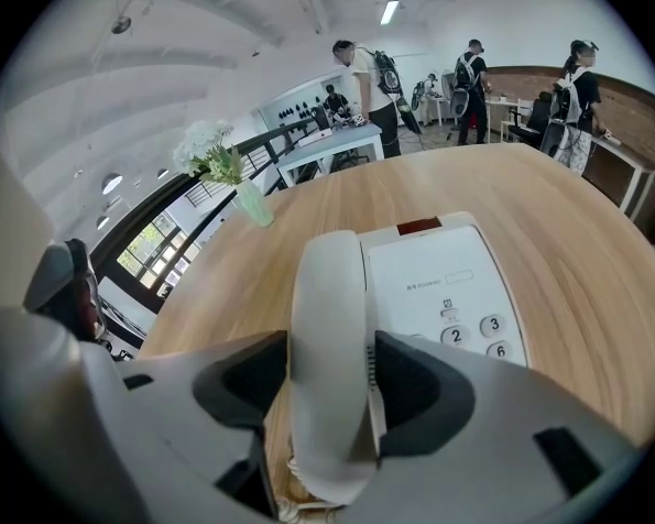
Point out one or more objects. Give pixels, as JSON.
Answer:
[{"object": "handset", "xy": [329, 294]}]

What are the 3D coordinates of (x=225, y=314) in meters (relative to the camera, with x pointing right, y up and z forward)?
(-0.174, -0.090, 0.254)

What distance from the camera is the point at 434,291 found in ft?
0.351

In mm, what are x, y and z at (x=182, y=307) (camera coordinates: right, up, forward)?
(-346, -113, 320)

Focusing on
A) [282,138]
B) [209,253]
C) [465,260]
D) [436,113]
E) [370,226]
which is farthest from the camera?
[282,138]

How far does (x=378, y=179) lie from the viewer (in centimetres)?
37.1

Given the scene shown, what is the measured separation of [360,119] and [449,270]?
1.609m

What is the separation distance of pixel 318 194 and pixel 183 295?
0.452 metres

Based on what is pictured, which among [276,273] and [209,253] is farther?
[209,253]

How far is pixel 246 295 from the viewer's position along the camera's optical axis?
265 mm

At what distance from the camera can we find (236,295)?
0.275m

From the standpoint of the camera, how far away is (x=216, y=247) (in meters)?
0.466

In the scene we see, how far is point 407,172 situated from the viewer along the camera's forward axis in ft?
1.146

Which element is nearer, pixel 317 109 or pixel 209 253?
pixel 209 253

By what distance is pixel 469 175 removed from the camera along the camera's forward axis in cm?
26.0

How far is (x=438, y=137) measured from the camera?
8.042ft

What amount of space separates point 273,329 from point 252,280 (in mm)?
120

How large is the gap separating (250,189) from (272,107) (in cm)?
751.6
